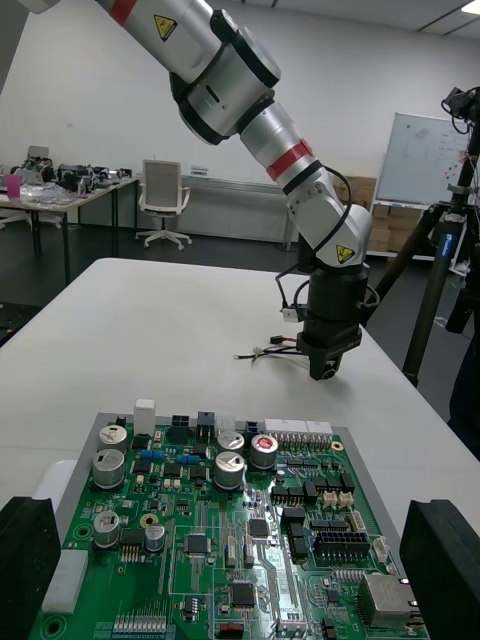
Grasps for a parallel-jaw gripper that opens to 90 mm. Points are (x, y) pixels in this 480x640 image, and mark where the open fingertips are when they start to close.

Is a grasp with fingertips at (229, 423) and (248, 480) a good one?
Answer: No

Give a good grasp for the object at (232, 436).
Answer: [[224, 509], [230, 429]]

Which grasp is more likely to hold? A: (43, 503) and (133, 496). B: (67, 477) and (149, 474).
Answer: B

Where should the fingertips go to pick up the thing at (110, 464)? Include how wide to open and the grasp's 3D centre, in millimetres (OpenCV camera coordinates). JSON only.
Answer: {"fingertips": [[73, 480], [143, 471]], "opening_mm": 40, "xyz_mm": [-73, 91, 229]}

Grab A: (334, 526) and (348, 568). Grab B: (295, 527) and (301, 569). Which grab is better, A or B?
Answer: A

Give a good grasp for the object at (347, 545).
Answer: [[298, 543], [382, 551]]

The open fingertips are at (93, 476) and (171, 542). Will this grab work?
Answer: No

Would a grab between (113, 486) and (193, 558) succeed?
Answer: No

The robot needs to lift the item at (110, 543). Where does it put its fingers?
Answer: [[101, 596], [142, 492]]

